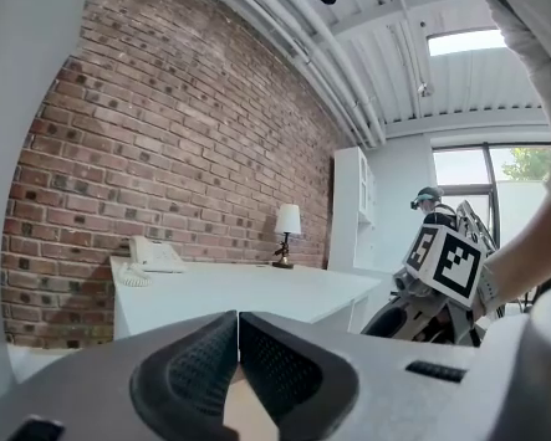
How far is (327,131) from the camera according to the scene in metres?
2.012

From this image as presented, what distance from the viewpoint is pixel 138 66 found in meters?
0.528

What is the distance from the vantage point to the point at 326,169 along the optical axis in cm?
192.9

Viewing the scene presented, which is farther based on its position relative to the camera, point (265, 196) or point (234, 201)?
point (265, 196)

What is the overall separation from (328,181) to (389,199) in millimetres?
1283

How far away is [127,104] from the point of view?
52.0 cm

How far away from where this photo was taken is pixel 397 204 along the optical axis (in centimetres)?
256.0

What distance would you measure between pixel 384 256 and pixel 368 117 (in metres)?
1.848

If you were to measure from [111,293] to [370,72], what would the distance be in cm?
303.1

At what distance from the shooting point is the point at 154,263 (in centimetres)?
44.7

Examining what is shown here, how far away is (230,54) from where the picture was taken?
3.046ft

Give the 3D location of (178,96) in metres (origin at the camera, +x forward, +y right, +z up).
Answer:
(0.693, -0.421, 0.584)

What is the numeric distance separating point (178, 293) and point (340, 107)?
2475 mm

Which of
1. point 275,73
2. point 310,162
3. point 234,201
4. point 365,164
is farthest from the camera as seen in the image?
point 365,164

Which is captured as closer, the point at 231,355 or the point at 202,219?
the point at 231,355

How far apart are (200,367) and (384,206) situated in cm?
305.5

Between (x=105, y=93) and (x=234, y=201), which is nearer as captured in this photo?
(x=105, y=93)

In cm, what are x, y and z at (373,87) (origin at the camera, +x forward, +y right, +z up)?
(209.6, 134.6, 169.5)

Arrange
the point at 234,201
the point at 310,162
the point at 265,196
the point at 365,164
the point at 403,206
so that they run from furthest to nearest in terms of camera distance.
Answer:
the point at 403,206, the point at 365,164, the point at 310,162, the point at 265,196, the point at 234,201

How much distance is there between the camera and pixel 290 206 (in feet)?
3.724

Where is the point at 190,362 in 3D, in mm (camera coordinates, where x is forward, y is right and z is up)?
(57, -30, -56)

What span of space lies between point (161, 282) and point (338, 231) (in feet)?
5.464

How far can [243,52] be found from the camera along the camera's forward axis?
1.015 meters
